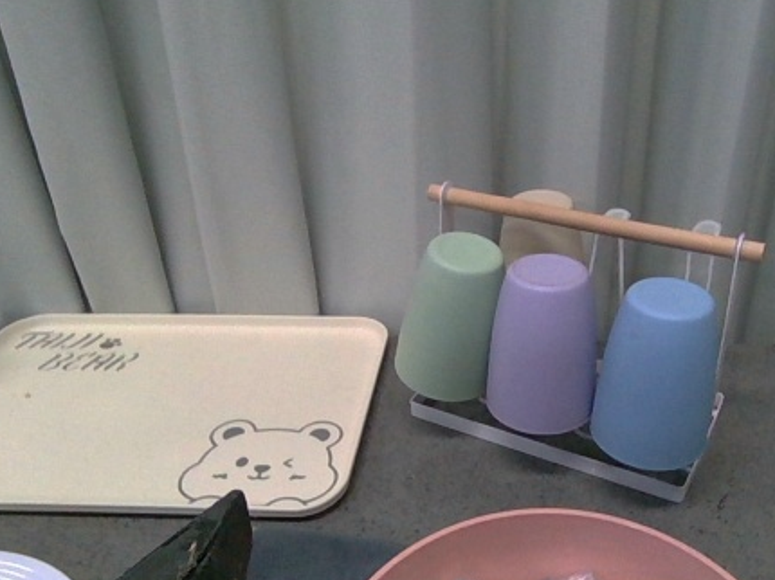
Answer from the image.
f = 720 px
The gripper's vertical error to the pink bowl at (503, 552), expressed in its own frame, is 200mm down.
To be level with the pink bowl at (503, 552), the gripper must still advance 186mm.
